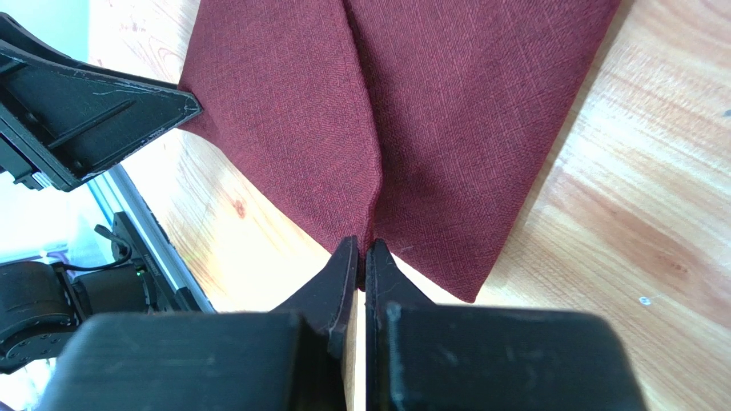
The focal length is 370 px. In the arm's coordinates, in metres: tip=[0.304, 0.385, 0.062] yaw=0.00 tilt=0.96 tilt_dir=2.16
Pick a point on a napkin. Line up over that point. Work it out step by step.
Napkin: at (429, 103)
Spot straight below the gripper: (397, 234)
Error right in the image ≈ 0.012 m
Error up in the image ≈ 0.059 m
Image right, in the arm's axes = (cos(yaw), sin(yaw)) = (cos(0.00), sin(0.00)) = (1.000, 0.000)
Image up, in the arm's axes = (-sin(yaw), cos(yaw)) = (0.000, 1.000)
Move = error right * image right + error up * image up = 0.012 * (1.000, 0.000) + 0.059 * (0.000, 1.000) = (0.012, 0.059) m
Target = tip + move = (0.304, 0.385) + (0.012, 0.059) = (0.316, 0.444) m
Length of the move = sqrt(0.012^2 + 0.059^2) = 0.060 m
Lined up to begin with (within 0.02 m)? 0.060 >= 0.02, so no
